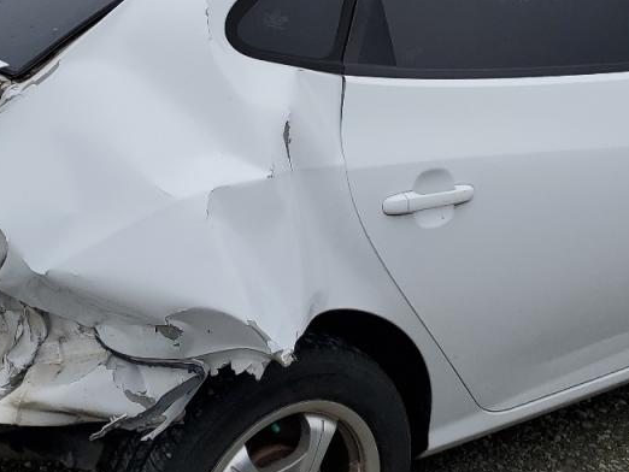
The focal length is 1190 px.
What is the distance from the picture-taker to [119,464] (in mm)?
2300

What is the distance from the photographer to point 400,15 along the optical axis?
249cm

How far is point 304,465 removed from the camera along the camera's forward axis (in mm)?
2451

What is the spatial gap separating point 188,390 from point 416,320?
54 centimetres

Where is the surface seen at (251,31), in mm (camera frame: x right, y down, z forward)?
(-124, -399, 2299)

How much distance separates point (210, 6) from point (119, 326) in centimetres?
63

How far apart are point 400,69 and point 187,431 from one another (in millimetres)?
841

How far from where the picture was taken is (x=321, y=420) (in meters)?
2.44

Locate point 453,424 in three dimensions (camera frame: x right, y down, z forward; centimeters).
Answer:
(32, 42, 273)

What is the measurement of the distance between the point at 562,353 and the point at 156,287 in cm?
118

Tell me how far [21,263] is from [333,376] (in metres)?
0.67

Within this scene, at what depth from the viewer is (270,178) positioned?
7.14ft

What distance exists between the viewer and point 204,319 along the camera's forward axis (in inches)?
82.0

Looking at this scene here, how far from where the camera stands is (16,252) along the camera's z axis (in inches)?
79.7

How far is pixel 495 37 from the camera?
2612 mm

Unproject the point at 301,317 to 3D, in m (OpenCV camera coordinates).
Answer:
(-0.02, 0.15, 2.20)

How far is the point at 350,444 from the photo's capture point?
2537mm

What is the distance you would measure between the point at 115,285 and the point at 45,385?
0.26 metres
